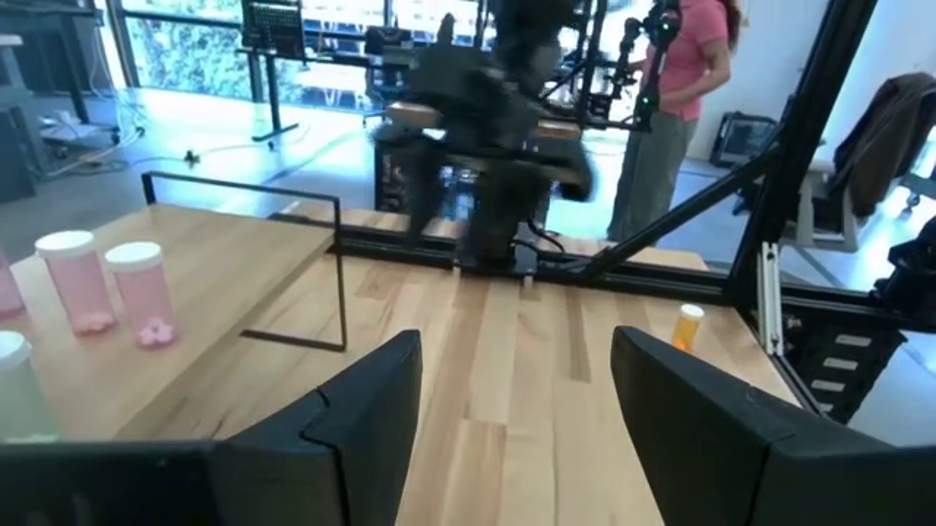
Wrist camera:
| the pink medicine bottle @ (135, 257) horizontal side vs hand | Left |
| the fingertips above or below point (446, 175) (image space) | Below |
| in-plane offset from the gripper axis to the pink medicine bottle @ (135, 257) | Left by 20.0 centimeters, then down by 2.9 centimeters |
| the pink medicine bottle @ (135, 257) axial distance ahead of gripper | 15.1 centimeters |
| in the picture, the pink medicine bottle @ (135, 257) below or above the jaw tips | Above |
